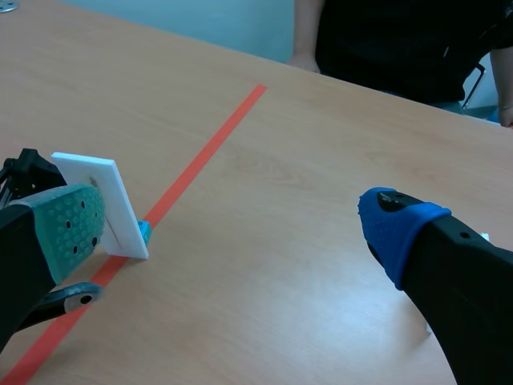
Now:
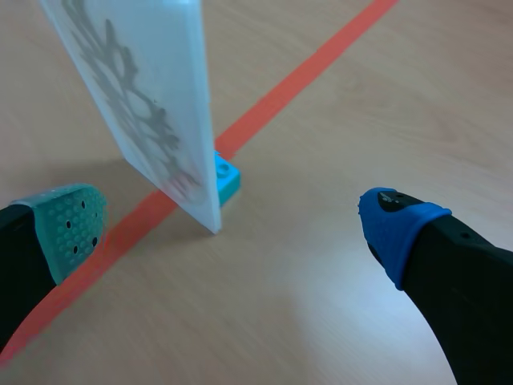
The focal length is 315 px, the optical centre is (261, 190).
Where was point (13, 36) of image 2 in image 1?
[2, 158]
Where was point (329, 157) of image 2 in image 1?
[225, 200]
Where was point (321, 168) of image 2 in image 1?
[221, 206]
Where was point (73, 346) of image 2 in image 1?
[97, 327]
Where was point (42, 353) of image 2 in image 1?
[79, 335]
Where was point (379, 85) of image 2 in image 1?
[249, 155]
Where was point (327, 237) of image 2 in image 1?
[229, 242]
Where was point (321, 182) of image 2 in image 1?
[222, 214]
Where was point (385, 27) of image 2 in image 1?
[249, 119]
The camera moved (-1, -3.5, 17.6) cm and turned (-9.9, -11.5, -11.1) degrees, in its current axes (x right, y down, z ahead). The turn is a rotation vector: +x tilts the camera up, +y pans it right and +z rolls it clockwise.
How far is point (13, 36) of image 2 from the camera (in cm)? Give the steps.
Match in image 1: (2, 158)
Lens distortion: too large to triangulate
Depth ≈ 29.8 cm
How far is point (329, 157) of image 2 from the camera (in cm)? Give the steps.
Match in image 1: (225, 200)
Lens distortion: small
With the camera's turn undone = (225, 200) rotated by (9.9, 11.5, 11.1) degrees = (292, 144)
Shift in x = 292 - 329 = -37 px
Pixels from centre = 292 - 261 = 31 px
Depth = (focal length * move right - pixels from centre * move ahead) / shift = (315 * (-1) - 31 * 17.6) / (-37) = (-315 - 545.6) / (-37) = -860.6 / (-37) = 23.3 cm
